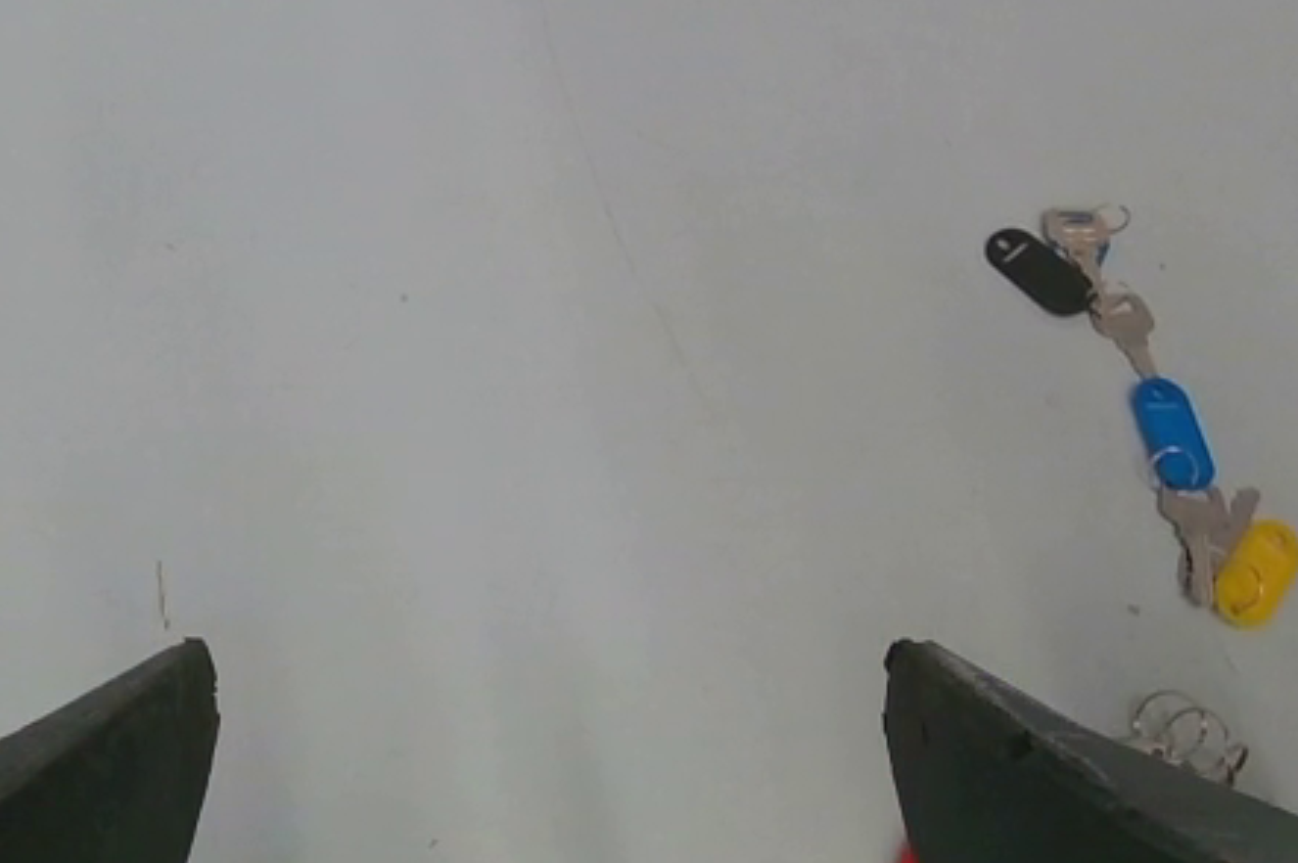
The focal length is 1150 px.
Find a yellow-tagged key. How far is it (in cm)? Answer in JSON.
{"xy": [1258, 576], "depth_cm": 40.3}
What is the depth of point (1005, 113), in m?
0.500
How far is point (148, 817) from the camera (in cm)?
12.4
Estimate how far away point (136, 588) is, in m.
0.381
